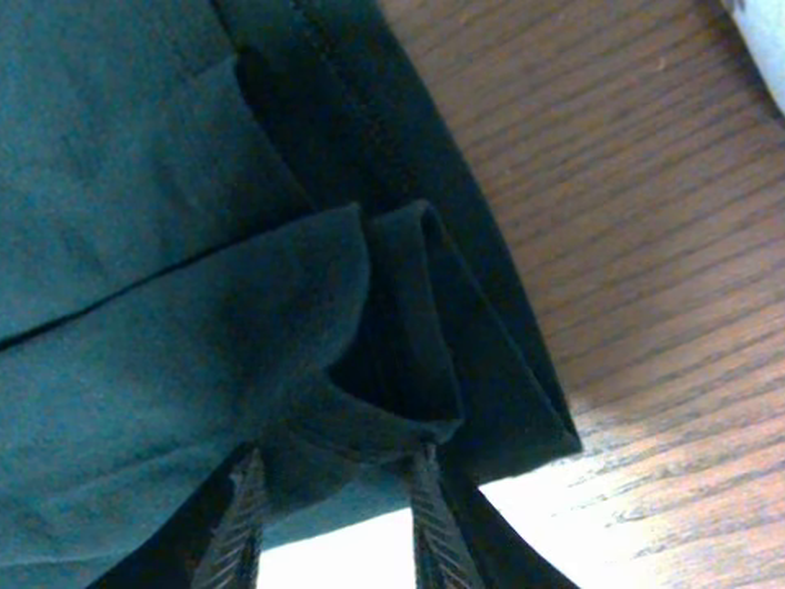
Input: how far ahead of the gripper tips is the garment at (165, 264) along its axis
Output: Roughly 3.4 centimeters ahead of the tips.
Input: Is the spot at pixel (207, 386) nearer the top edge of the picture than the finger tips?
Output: Yes.
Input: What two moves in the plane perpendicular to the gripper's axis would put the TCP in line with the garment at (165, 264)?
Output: To center the garment at (165, 264) on the tool axis, the gripper moves 3.7 centimeters left and 2.9 centimeters up.
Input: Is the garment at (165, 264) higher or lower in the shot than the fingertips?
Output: In the shot, the garment at (165, 264) appears higher than the fingertips.
